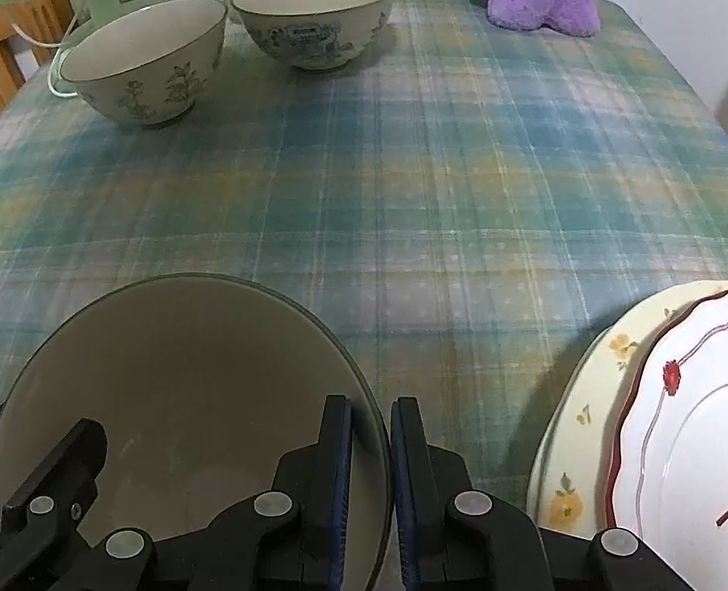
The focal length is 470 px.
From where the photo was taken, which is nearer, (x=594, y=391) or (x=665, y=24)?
(x=594, y=391)

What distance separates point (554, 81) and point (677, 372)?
279mm

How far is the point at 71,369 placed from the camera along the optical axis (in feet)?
0.450

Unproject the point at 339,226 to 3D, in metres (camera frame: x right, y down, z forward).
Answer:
(-0.013, -0.037, 0.250)

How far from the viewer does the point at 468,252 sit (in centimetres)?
23.7

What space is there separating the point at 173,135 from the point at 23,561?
0.300 m

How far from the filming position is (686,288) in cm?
16.9

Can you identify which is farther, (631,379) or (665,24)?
(665,24)

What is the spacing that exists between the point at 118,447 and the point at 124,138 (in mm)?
252

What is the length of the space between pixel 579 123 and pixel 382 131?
145 mm

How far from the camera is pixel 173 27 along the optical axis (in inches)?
12.01

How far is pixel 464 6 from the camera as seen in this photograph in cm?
41.8

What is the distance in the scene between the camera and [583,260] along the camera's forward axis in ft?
0.759

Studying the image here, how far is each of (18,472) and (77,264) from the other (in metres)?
0.161

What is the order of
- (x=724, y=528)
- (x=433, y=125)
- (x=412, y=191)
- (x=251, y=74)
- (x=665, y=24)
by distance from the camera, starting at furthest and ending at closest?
1. (x=665, y=24)
2. (x=251, y=74)
3. (x=433, y=125)
4. (x=412, y=191)
5. (x=724, y=528)

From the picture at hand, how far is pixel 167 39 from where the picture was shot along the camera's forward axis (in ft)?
1.013

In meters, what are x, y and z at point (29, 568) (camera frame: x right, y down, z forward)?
(-0.068, 0.055, 0.066)

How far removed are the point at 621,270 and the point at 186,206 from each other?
9.80 inches

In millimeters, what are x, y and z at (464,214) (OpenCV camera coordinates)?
(55, -44, 252)

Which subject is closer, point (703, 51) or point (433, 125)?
point (433, 125)

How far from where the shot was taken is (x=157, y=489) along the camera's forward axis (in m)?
0.155

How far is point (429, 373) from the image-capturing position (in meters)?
0.201

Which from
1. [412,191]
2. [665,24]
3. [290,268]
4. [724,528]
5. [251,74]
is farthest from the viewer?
[665,24]
